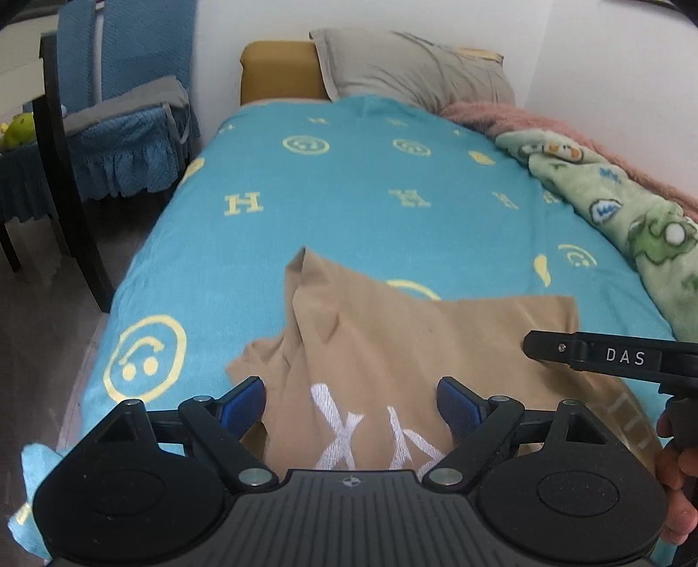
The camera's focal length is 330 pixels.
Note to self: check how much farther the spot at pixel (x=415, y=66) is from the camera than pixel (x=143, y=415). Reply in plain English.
My estimate is 67.3 centimeters.

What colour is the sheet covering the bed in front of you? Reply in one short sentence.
The sheet is blue with yellow designs.

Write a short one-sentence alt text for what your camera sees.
A gripper holds a piece of brown fabric with white markings above a bed, with a hand at the right edge.

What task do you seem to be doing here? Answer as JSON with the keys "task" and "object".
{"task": "handling a piece of fabric at a bed, perhaps to fold or move it", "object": "brown fabric with white markings"}

